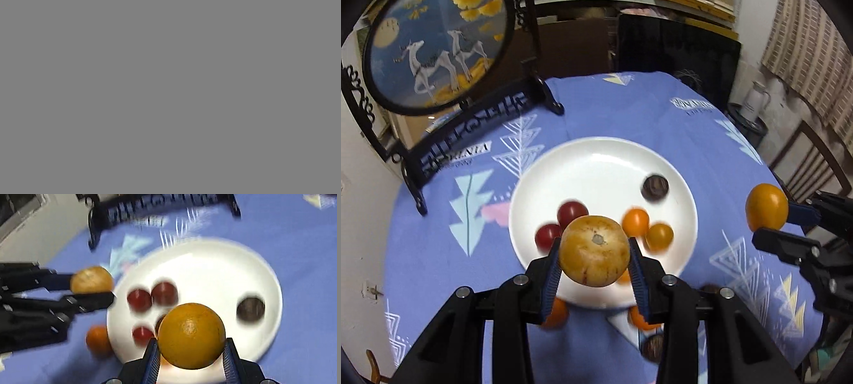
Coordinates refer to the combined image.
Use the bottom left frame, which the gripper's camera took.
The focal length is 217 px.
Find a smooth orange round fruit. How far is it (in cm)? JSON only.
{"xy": [192, 335], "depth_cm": 10.3}
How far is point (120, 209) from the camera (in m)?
0.53
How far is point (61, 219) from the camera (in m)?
1.22
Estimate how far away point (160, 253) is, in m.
0.39
